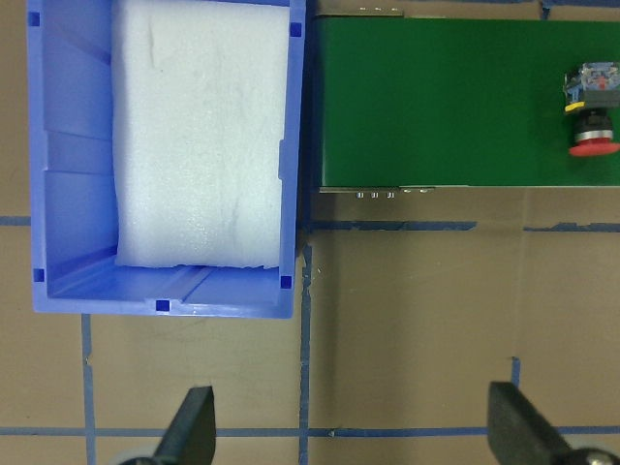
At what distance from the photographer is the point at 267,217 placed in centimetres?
45.0

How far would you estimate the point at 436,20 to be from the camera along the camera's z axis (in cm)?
39.4

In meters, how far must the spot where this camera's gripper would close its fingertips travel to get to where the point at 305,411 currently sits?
0.376

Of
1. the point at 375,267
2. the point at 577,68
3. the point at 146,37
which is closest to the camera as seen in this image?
the point at 577,68

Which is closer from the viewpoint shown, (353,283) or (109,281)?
(109,281)

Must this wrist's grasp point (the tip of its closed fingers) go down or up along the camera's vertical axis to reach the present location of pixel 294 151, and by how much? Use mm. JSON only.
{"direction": "up", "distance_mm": 120}

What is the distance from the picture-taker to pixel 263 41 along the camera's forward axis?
1.415ft

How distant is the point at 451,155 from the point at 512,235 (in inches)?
5.77

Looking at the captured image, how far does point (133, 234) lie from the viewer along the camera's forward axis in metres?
0.445

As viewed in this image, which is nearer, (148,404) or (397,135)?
(397,135)

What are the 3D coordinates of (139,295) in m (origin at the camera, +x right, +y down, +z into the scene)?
(-0.137, 0.049, 0.358)

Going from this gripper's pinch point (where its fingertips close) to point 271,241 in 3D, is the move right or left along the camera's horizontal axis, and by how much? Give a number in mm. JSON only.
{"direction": "left", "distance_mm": 54}

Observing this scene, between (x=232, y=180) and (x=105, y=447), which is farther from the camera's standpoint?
(x=105, y=447)

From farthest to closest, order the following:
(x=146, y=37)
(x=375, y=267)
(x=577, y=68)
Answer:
(x=375, y=267), (x=146, y=37), (x=577, y=68)

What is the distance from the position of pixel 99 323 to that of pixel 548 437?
480 millimetres

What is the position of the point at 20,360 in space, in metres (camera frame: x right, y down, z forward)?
(-0.321, 0.139, 0.492)

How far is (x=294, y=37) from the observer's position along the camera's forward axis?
330mm

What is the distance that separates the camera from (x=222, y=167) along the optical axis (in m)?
0.442

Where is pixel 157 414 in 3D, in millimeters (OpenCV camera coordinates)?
(-174, 202, 503)

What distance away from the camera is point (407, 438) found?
51.5cm

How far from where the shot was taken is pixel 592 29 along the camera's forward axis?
39.8cm

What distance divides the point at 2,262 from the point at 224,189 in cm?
25.9

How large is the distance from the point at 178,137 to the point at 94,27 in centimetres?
11.7

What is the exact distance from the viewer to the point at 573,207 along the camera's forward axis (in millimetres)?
490

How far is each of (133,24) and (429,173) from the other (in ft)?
1.028

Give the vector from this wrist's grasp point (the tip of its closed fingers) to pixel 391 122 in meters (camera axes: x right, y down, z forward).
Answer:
(0.058, -0.157, 0.241)

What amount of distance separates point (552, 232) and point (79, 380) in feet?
1.790
